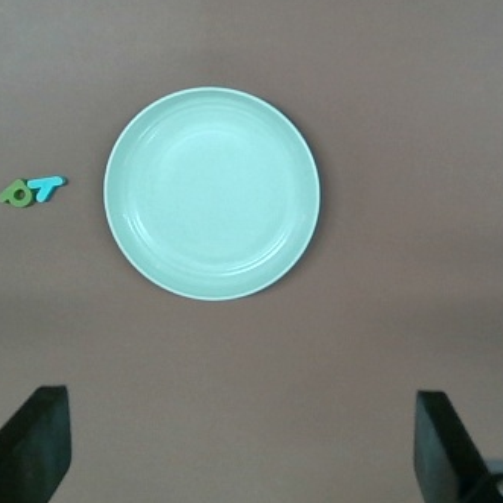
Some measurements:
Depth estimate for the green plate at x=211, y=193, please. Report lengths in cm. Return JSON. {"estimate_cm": 55.9}
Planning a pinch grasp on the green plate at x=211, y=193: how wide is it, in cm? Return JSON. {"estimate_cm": 20.0}
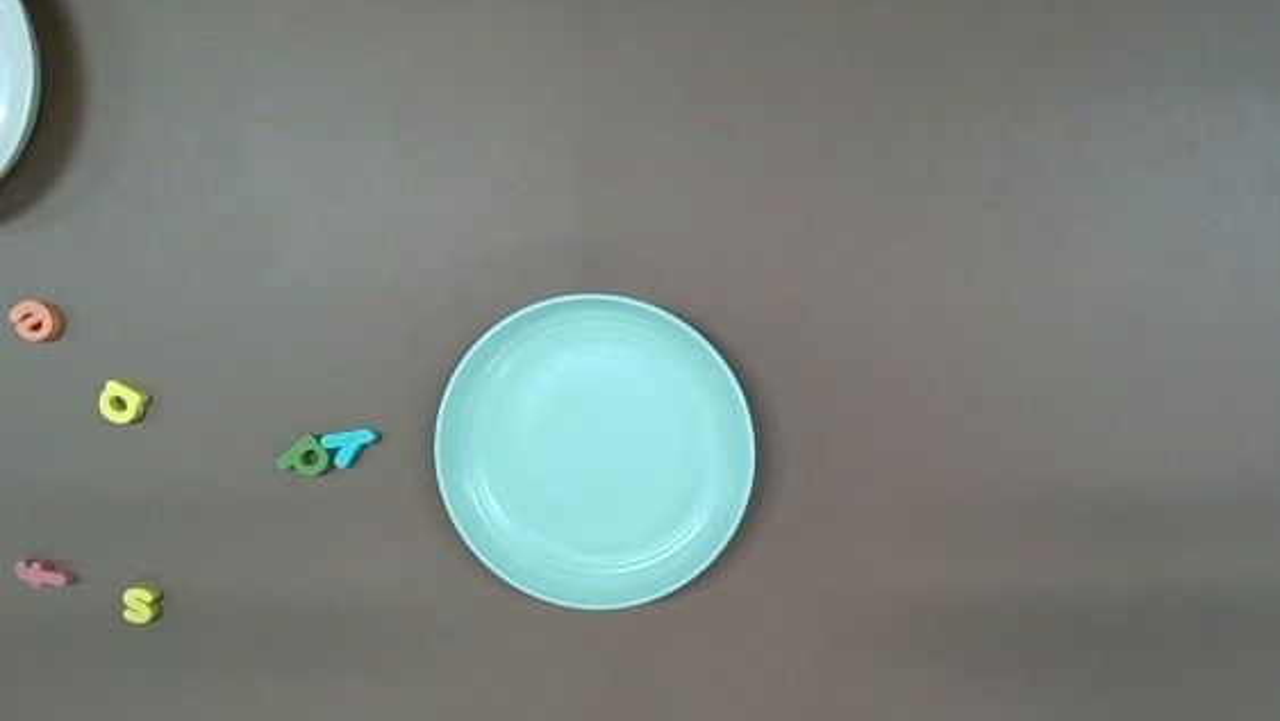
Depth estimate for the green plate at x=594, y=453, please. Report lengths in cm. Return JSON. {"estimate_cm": 56.5}
